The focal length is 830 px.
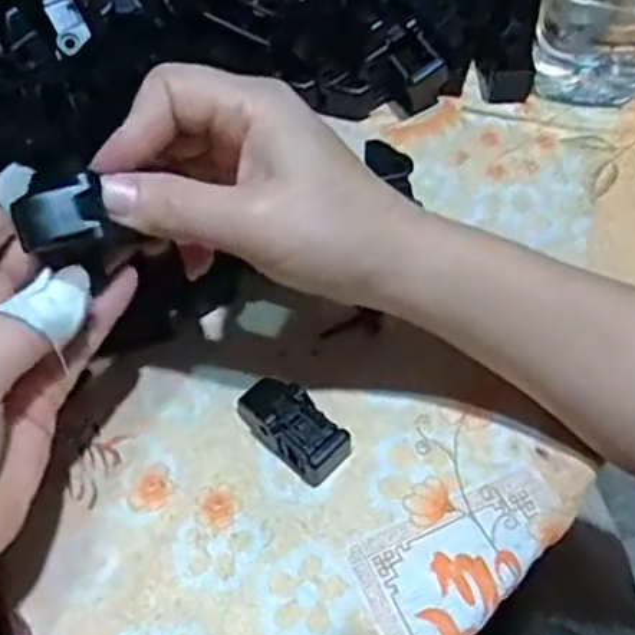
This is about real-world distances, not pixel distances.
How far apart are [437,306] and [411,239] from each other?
0.084 feet

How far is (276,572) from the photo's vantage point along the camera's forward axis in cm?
31.4

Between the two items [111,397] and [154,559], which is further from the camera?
[111,397]

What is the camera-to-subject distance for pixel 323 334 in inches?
14.39

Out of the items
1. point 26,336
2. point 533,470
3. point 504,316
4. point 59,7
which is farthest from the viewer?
point 59,7

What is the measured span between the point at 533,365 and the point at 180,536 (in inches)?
5.98

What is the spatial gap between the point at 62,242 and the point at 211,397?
0.367 ft

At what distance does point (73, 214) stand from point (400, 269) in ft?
0.352

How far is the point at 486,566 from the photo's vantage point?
0.310 m

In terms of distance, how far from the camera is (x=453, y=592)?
12.04 inches

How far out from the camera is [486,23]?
0.436 metres

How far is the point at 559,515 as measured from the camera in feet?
1.052

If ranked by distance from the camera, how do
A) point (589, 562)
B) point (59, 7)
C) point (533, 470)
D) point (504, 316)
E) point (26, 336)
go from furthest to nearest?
point (589, 562) > point (59, 7) > point (533, 470) > point (504, 316) > point (26, 336)

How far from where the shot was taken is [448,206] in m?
0.408

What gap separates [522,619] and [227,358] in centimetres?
38.7

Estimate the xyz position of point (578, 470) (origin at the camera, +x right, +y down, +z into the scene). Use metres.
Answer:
(0.105, 0.062, 0.329)

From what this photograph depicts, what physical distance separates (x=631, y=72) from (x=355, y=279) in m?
0.252

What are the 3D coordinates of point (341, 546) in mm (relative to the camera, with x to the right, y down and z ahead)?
(9, 89, 317)

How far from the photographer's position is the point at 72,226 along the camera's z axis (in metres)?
0.267

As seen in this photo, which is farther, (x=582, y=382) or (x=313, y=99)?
(x=313, y=99)

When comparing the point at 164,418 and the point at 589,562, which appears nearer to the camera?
the point at 164,418

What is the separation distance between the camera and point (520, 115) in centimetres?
43.8

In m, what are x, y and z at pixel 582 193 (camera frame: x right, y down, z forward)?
(0.129, -0.060, 0.406)
